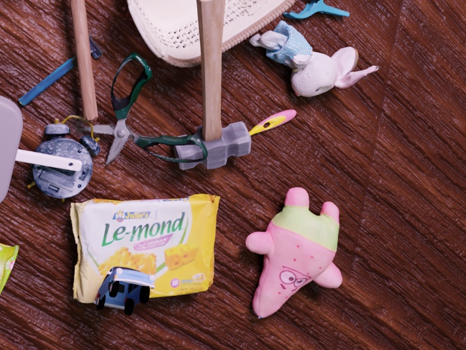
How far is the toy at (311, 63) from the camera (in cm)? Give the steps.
Edges: (249, 39), (359, 80)
Actual span across the view ≈ 19.1 cm
Span in the image = √((359 - 249)² + (80 - 39)²) = 117 px
Focal length ≈ 580 px
Distance = focal length · actual span / span in the image = 580 · 19.1 / 117 = 94.7 cm
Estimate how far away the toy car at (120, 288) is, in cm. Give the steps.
Edges: (100, 286), (148, 300)
Actual span across the view ≈ 7.0 cm
Span in the image = √((148 - 100)² + (300 - 286)²) = 50 px
Distance = focal length · actual span / span in the image = 580 · 7.0 / 50 = 81.2 cm
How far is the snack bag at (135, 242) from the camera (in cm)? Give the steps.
Edges: (72, 229), (216, 229)
Actual span across the view ≈ 22.8 cm
Span in the image = 216 - 72 = 144 px
Distance = focal length · actual span / span in the image = 580 · 22.8 / 144 = 91.8 cm
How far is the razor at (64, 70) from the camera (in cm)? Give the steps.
Edges: (22, 106), (96, 43)
Actual span across the view ≈ 14.3 cm
Span in the image = √((96 - 22)² + (106 - 43)²) = 97 px
Distance = focal length · actual span / span in the image = 580 · 14.3 / 97 = 85.5 cm
